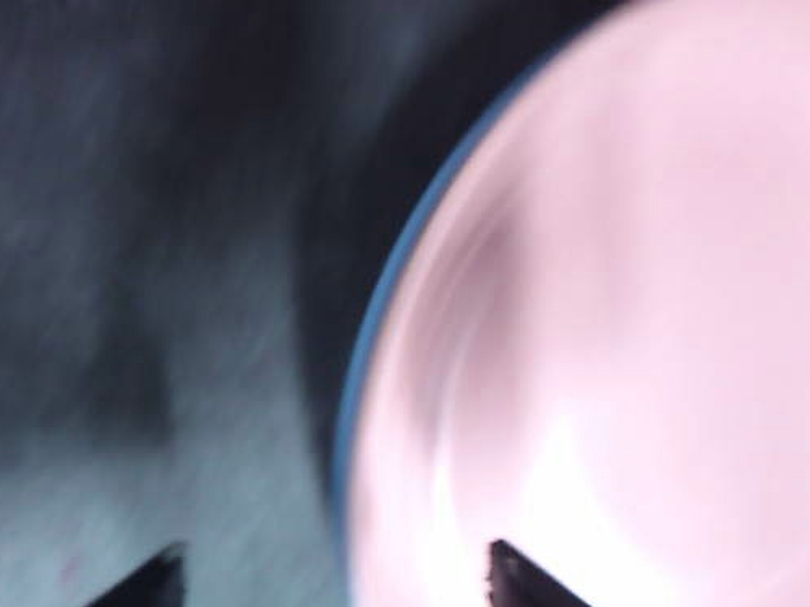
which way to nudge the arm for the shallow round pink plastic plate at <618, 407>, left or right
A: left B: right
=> B
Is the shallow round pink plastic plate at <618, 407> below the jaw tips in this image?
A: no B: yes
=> A
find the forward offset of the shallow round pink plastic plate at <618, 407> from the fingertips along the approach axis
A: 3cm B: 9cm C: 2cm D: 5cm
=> D
